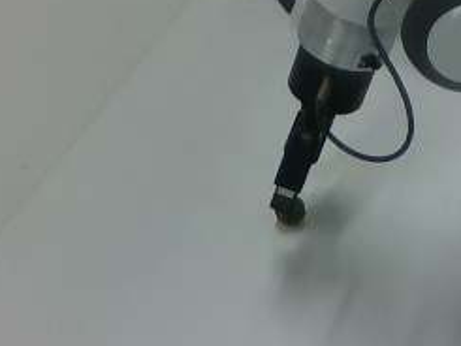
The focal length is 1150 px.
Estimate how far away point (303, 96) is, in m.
1.050
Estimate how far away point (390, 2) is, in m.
0.979
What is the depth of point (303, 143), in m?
1.037
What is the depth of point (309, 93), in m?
1.043
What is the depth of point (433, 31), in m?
0.882
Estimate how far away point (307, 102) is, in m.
1.049
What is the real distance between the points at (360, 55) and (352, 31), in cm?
2.6
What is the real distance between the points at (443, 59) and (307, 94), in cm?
18.3
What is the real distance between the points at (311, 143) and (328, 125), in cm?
5.1
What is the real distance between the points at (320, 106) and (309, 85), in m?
0.022
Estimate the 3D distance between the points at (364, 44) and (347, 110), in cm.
7.8
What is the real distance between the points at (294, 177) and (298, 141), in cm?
4.8
